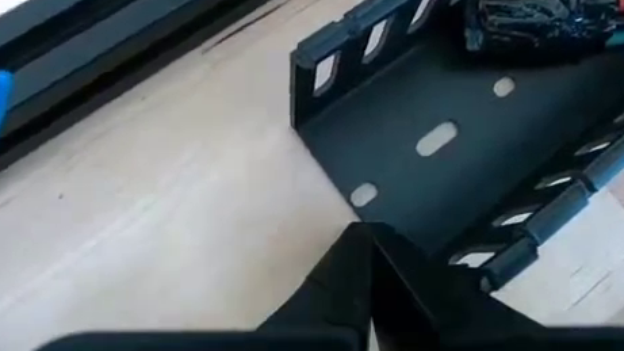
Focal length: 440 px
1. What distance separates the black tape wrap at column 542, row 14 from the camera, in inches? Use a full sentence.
The camera sees the black tape wrap at column 542, row 14 at a depth of 4.6 inches.
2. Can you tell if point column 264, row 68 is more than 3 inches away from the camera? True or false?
True.
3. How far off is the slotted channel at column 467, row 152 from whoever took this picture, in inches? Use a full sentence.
The distance between the lens and the slotted channel at column 467, row 152 is 4.7 inches.
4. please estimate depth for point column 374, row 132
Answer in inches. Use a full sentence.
Relative to the camera, point column 374, row 132 sits at a depth of 4.7 inches.
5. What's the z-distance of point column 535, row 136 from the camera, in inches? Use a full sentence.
Point column 535, row 136 has a depth from the camera of 4.7 inches.
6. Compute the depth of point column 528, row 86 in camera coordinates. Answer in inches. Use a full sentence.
The z-distance from the camera to point column 528, row 86 is 4.8 inches.
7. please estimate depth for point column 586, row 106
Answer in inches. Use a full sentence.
The z-distance from the camera to point column 586, row 106 is 4.8 inches.
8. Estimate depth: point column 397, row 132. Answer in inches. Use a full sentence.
The camera depth at point column 397, row 132 is 4.7 inches.
